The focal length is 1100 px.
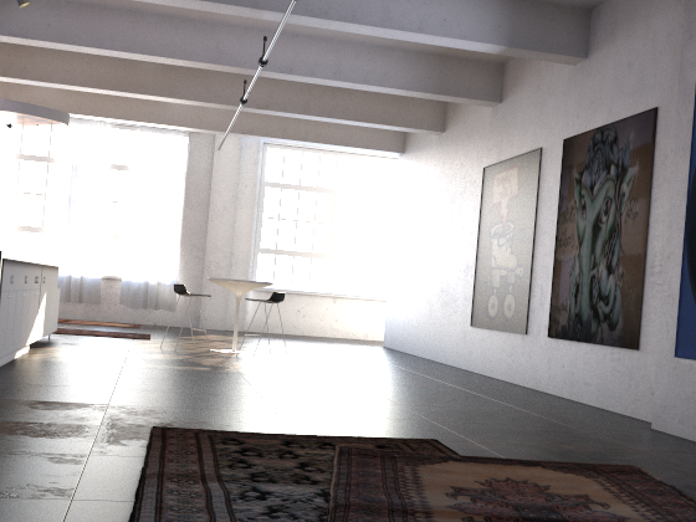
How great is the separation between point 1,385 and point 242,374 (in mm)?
3054

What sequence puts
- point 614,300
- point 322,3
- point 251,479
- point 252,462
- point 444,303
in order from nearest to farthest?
point 251,479 → point 252,462 → point 614,300 → point 322,3 → point 444,303

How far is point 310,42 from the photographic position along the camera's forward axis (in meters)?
13.6

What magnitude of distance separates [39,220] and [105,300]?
1.90 meters

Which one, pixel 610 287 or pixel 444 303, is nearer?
pixel 610 287

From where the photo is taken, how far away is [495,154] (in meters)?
14.1

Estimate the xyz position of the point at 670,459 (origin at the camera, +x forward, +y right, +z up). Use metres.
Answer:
(6.57, 1.98, -1.22)

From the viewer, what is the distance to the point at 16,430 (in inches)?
234

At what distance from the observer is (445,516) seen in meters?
4.13

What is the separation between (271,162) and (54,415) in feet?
52.2

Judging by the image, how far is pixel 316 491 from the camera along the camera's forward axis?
450 centimetres

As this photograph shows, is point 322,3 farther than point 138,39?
No

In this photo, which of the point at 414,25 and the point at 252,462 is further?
the point at 414,25

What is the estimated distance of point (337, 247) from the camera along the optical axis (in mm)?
22514

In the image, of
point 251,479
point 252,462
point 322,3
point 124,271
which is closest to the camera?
point 251,479

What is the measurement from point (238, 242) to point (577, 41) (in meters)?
11.8

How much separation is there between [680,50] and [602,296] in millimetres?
2427

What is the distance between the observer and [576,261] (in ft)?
35.8

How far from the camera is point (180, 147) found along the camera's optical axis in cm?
2175

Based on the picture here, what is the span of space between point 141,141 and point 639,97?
13.6 m

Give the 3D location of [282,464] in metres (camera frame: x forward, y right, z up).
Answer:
(5.27, -0.31, -0.97)

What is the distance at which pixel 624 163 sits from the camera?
9.93 metres

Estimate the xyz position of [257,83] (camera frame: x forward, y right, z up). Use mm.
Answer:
(16388, -1297, 2583)
